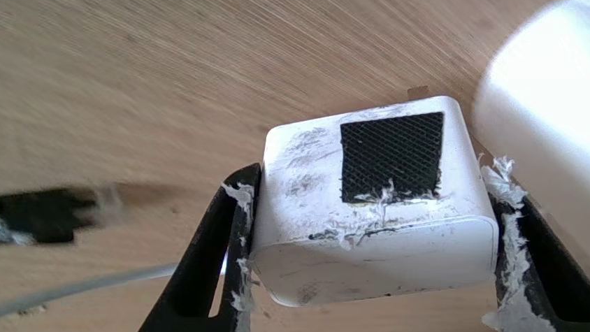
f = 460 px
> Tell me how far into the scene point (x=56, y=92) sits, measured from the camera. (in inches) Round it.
5in
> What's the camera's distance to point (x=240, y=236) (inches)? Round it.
4in
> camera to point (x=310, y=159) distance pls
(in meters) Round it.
0.12m
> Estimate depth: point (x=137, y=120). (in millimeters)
135mm
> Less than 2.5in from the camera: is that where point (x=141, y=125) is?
nope
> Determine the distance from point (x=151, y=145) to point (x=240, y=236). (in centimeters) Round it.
5cm
